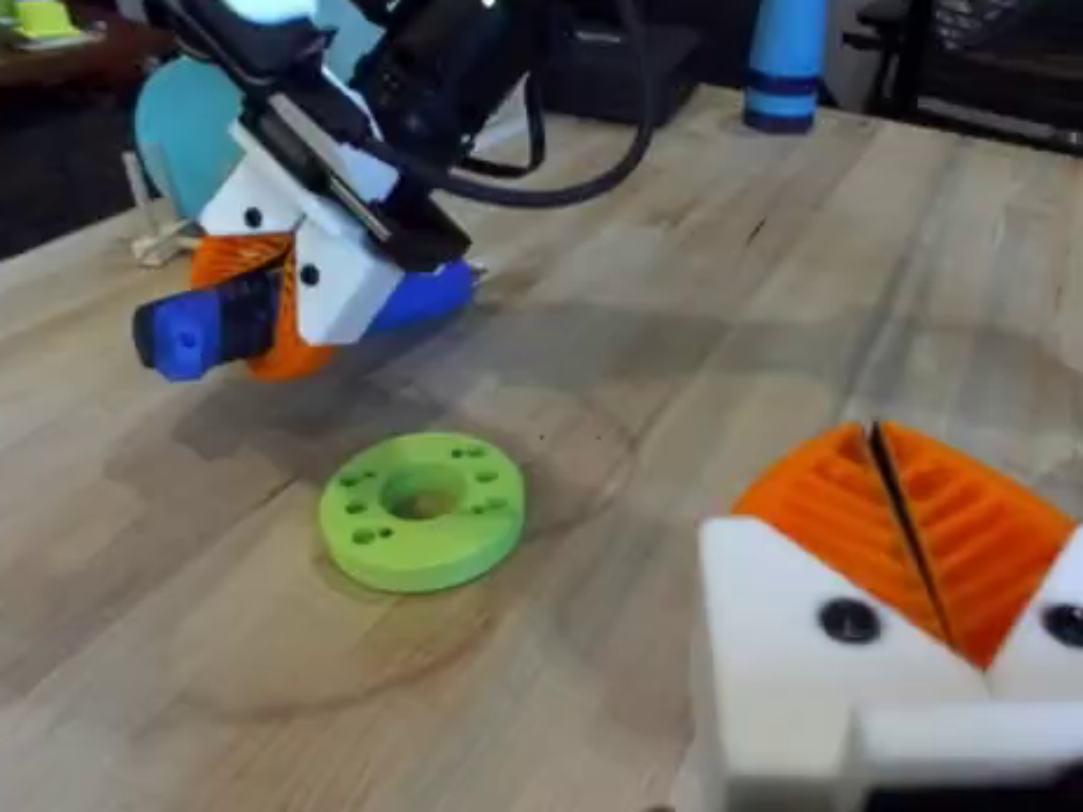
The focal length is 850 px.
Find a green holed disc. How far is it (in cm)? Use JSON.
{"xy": [425, 499], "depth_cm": 40.6}
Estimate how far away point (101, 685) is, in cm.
32.3
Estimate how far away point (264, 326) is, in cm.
40.9
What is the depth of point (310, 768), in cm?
30.0
